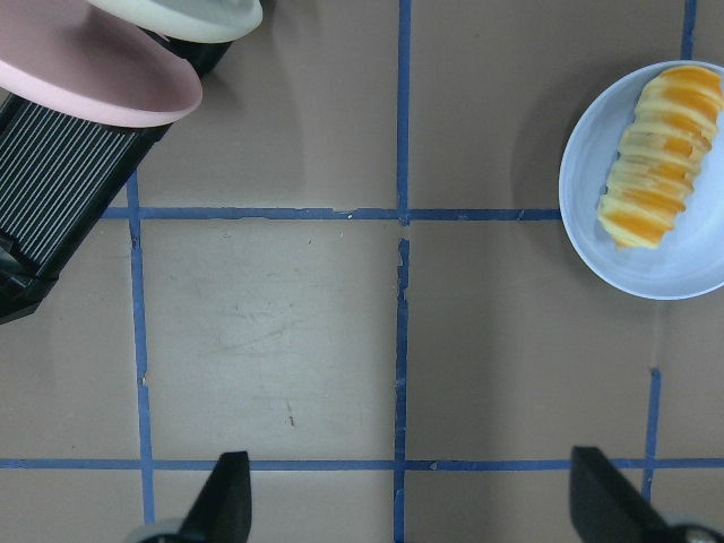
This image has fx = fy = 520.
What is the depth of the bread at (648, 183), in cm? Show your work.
True size: about 15.4 cm
Endpoints: (621, 247), (699, 67)
Size in pixels = sqrt((699 - 621)^2 + (247 - 67)^2) = 196 px
Distance = focal length * true size / size in pixels = 520 * 15.4 / 196 = 40.9 cm
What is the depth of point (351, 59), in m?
0.451
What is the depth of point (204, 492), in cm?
12.3
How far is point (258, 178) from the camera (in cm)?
46.5
